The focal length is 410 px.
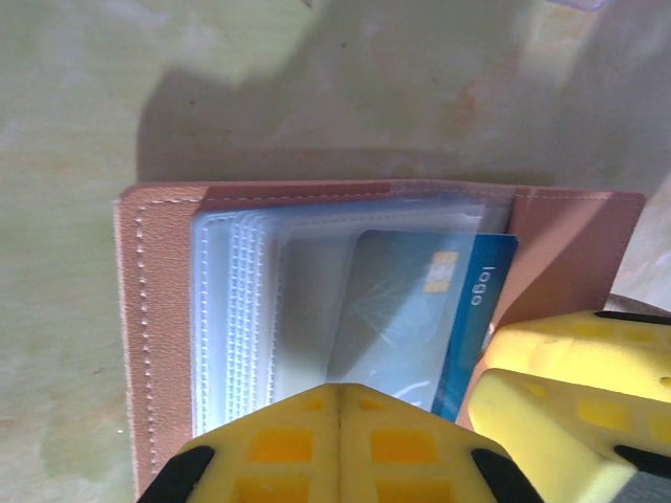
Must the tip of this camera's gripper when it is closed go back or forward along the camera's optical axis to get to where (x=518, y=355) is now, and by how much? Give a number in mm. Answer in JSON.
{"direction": "forward", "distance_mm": 35}

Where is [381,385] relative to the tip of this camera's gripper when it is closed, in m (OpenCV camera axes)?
(0.011, 0.006, 0.013)

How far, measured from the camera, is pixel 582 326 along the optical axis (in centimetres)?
13.0

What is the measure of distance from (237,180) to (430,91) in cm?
5.1

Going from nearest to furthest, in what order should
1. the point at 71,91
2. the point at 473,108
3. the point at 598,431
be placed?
the point at 71,91
the point at 598,431
the point at 473,108

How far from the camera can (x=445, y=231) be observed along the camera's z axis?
0.330ft

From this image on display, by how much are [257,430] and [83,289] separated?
41 millimetres

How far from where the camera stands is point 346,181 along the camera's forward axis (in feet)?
0.29

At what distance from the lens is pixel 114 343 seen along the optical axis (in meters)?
0.08

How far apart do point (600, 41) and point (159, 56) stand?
12.6 centimetres

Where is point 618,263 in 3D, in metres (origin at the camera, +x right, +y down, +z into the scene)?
(0.104, 0.005, 0.150)

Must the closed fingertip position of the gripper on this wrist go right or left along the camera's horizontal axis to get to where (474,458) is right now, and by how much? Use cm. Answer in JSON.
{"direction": "right", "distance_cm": 2.0}

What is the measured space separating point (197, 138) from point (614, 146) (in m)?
0.15

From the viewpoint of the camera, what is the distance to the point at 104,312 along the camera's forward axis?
0.08 meters

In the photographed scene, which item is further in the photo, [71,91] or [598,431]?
[598,431]

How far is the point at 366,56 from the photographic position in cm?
8.7

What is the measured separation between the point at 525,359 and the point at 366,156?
8.4cm

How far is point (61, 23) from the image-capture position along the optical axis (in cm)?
6.1

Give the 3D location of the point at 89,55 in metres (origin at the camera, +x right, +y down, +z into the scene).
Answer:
(-0.038, -0.031, 0.064)

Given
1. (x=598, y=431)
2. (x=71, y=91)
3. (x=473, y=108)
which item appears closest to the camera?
(x=71, y=91)

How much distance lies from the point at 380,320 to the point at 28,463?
0.260 feet

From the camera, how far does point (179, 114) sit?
0.240ft

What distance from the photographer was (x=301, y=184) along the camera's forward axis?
0.277 ft

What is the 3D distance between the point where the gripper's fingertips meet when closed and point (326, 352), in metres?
0.007

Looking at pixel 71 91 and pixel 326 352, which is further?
pixel 326 352

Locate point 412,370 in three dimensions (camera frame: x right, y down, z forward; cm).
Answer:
(2.1, 3.3, 11.2)
